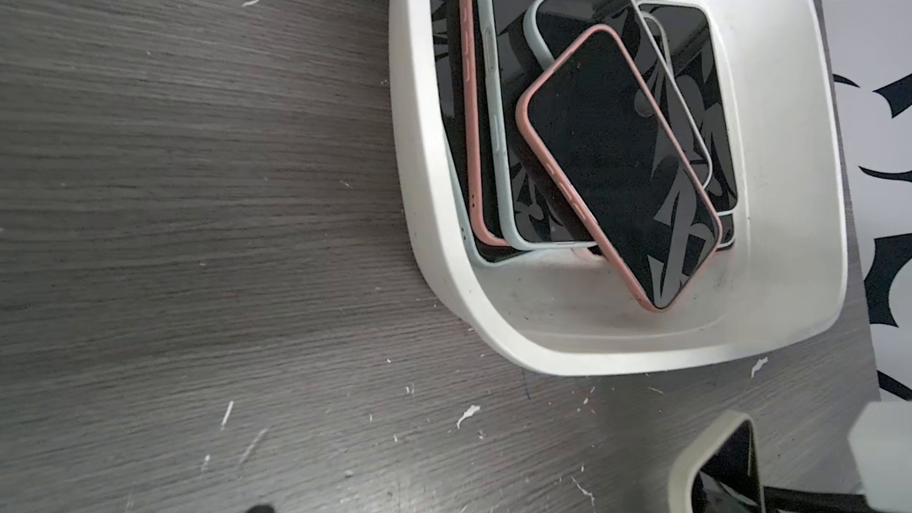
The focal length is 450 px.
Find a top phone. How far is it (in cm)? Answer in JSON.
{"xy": [586, 0], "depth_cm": 25.5}
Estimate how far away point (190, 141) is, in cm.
18.0
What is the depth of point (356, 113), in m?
0.22
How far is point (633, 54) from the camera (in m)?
0.27
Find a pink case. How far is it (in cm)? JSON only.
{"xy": [524, 121], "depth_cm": 22.5}
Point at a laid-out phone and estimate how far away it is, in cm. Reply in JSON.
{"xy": [595, 127], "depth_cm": 24.7}
